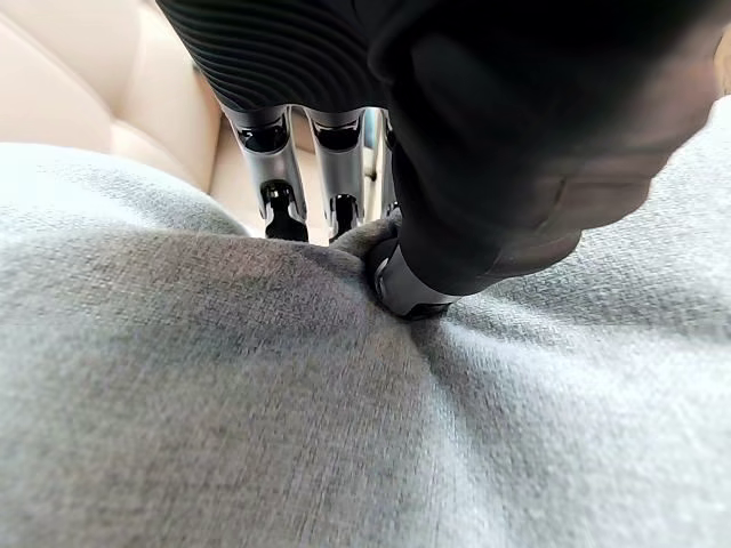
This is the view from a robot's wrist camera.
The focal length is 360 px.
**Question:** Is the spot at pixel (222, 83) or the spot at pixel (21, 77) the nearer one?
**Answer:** the spot at pixel (222, 83)

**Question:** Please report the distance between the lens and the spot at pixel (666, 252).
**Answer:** 3.4 inches

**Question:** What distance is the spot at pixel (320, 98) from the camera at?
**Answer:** 3.5 inches

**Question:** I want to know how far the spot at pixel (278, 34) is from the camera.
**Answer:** 2.8 inches

